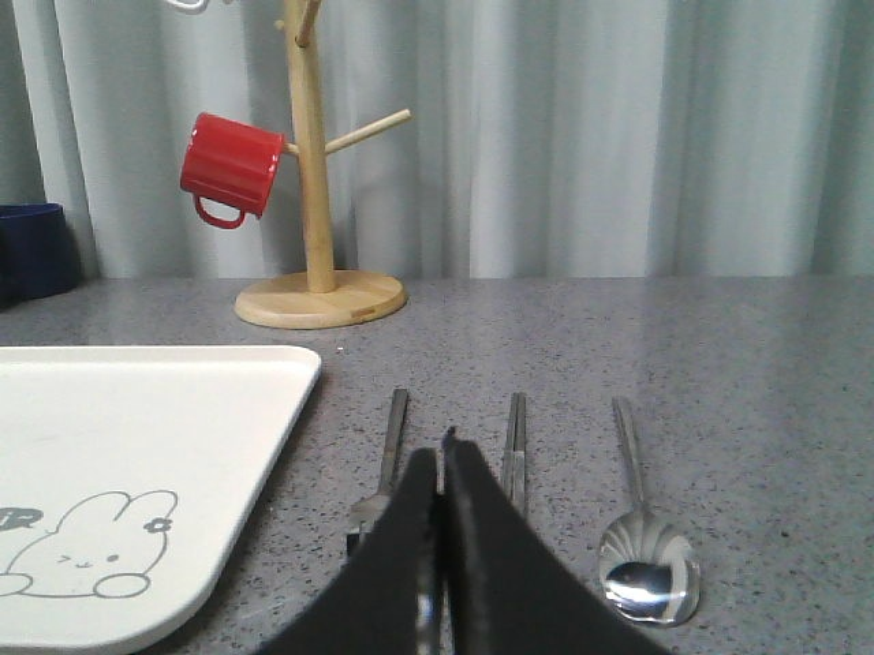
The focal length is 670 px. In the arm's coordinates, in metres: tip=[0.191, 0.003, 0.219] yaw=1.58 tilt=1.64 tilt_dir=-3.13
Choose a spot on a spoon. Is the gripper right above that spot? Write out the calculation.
Spoon: at (645, 560)
Where the gripper would land: below the image
Error right in the image ≈ 0.072 m
Error up in the image ≈ 0.119 m
Image right, in the arm's axes = (cos(yaw), sin(yaw)) = (cos(1.58), sin(1.58)) = (-0.009, 1.000)
Image up, in the arm's axes = (-sin(yaw), cos(yaw)) = (-1.000, -0.009)
Move = error right × image right + error up × image up = 0.072 × (-0.009, 1.000) + 0.119 × (-1.000, -0.009) = (-0.120, 0.071) m
Target = tip + move = (0.191, 0.003) + (-0.120, 0.071) = (0.071, 0.074) m
Length of the move = √((-0.120)² + 0.071²) = 0.139 m
Lined up (within 0.02 m)? 0.139 ≥ 0.02, so no
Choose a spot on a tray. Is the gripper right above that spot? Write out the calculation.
Tray: at (137, 437)
Where the gripper would land: below the image
Error right in the image ≈ -0.173 m
Error up in the image ≈ 0.232 m
Image right, in the arm's axes = (cos(yaw), sin(yaw)) = (cos(1.58), sin(1.58)) = (-0.009, 1.000)
Image up, in the arm's axes = (-sin(yaw), cos(yaw)) = (-1.000, -0.009)
Move = error right × image right + error up × image up = -0.173 × (-0.009, 1.000) + 0.232 × (-1.000, -0.009) = (-0.230, -0.175) m
Target = tip + move = (0.191, 0.003) + (-0.230, -0.175) = (-0.039, -0.172) m
Length of the move = √((-0.230)² + (-0.175)²) = 0.289 m
Lined up (within 0.02 m)? 0.289 ≥ 0.02, so no
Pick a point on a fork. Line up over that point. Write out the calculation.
Fork: at (393, 430)
Where the gripper would land: below the image
Error right in the image ≈ -0.033 m
Error up in the image ≈ 0.235 m
Image right, in the arm's axes = (cos(yaw), sin(yaw)) = (cos(1.58), sin(1.58)) = (-0.009, 1.000)
Image up, in the arm's axes = (-sin(yaw), cos(yaw)) = (-1.000, -0.009)
Move = error right × image right + error up × image up = -0.033 × (-0.009, 1.000) + 0.235 × (-1.000, -0.009) = (-0.235, -0.035) m
Target = tip + move = (0.191, 0.003) + (-0.235, -0.035) = (-0.044, -0.032) m
Length of the move = √((-0.235)² + (-0.035)²) = 0.238 m
Already lined up (within 0.02 m)? 0.238 ≥ 0.02, so no
